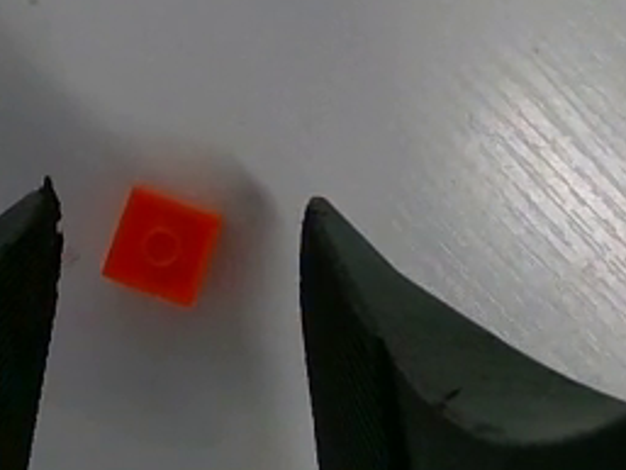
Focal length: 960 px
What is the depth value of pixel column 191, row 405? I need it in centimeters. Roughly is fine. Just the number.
17

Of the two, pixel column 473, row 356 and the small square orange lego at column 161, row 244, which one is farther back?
small square orange lego at column 161, row 244

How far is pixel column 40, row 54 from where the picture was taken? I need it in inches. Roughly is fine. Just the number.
6

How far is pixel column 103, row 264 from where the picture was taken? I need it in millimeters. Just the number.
164

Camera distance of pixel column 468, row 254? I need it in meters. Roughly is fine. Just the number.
0.17

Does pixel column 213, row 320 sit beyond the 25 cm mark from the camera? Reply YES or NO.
NO

